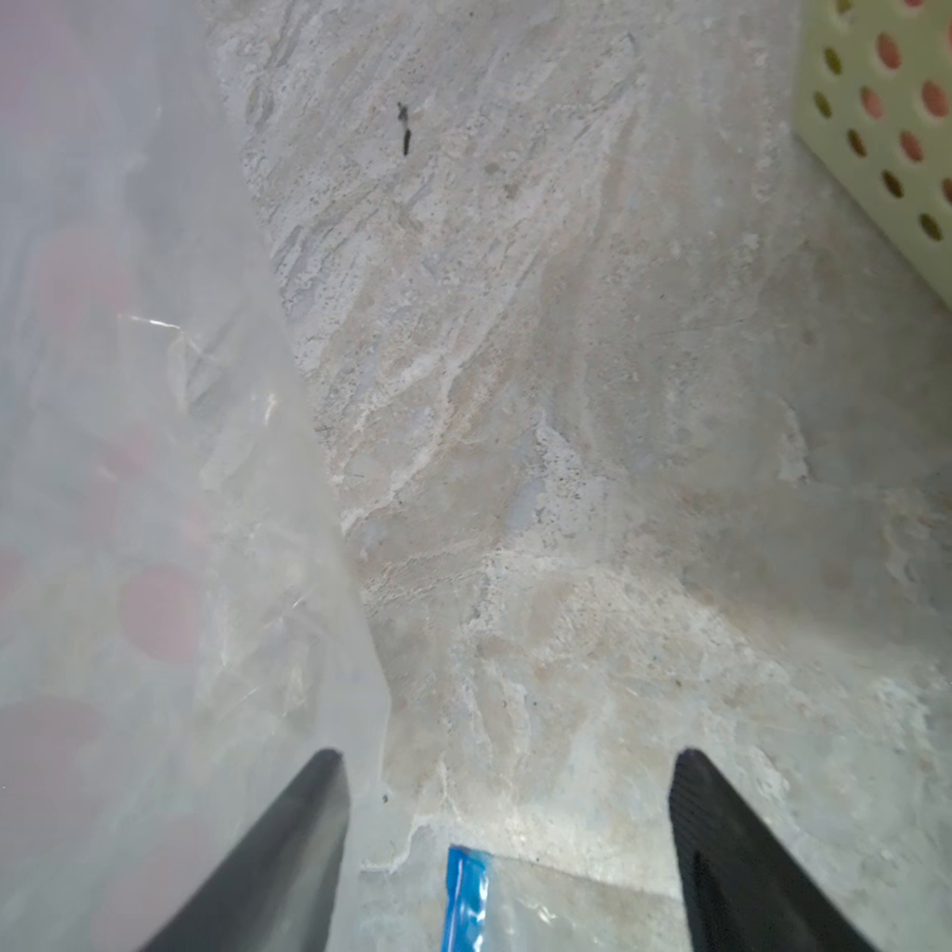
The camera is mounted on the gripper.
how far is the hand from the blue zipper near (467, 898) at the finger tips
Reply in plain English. I'd put it at 5.2 inches.
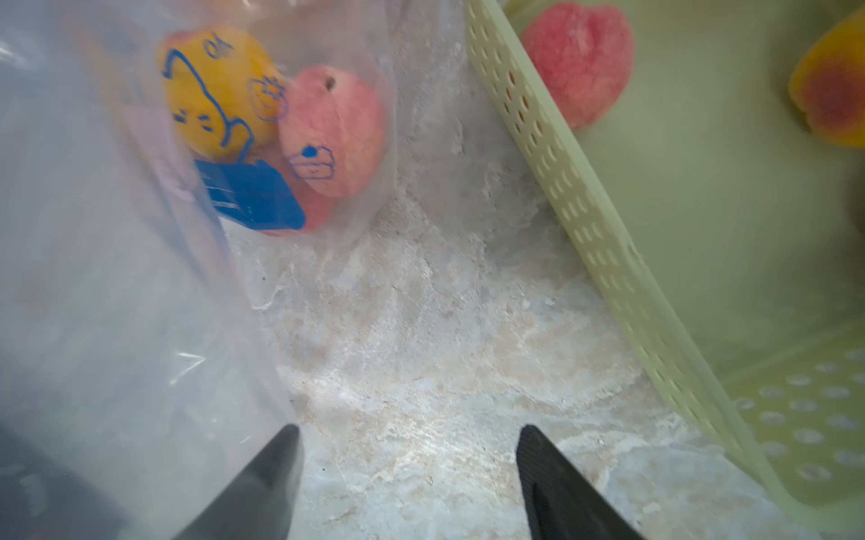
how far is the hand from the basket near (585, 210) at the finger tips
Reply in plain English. I'd put it at 5.3 inches.
